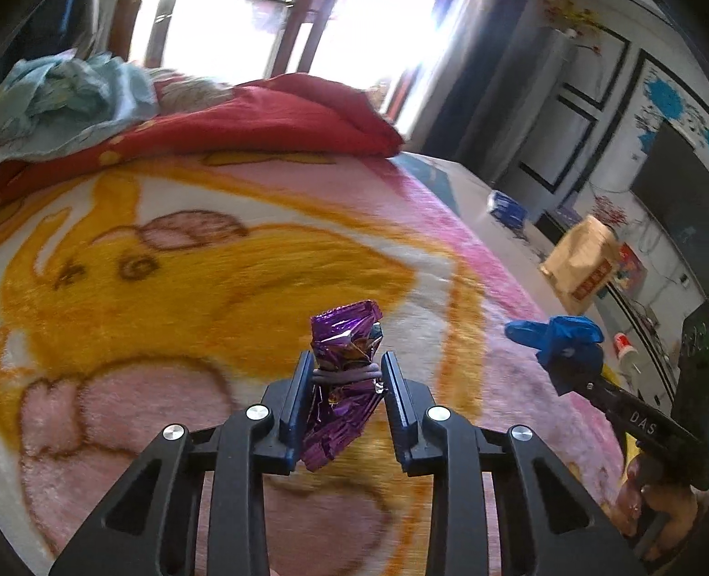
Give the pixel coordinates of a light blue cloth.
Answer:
(71, 100)

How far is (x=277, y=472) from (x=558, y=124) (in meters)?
2.612

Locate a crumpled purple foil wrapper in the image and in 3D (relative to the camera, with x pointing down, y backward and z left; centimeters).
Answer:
(346, 329), at (1.7, -11.8, 0.3)

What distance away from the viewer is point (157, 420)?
9.3 cm

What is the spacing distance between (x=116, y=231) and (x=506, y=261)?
0.788 meters

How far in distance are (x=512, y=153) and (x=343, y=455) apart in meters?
2.272

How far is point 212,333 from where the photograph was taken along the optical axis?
0.134 meters

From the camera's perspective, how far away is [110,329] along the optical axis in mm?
107

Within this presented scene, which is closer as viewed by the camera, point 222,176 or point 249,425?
point 249,425

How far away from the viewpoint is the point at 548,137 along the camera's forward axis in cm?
164.5

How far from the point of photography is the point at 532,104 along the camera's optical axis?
1.415m

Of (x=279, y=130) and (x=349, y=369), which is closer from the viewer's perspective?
(x=349, y=369)

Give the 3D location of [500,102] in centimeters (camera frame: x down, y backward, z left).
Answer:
(-140.7, -157.0, -111.0)

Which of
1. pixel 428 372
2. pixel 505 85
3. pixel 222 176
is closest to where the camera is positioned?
pixel 428 372

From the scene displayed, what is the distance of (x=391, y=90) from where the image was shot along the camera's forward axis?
157.7 centimetres

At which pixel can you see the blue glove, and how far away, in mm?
[565,343], 157 mm

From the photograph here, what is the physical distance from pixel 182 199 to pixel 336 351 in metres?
0.187

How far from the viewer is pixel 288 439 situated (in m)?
0.069

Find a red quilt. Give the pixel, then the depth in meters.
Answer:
[282,119], 0.296 meters

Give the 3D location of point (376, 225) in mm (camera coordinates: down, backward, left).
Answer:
(-59, -263, -21)

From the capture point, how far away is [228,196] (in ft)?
0.713
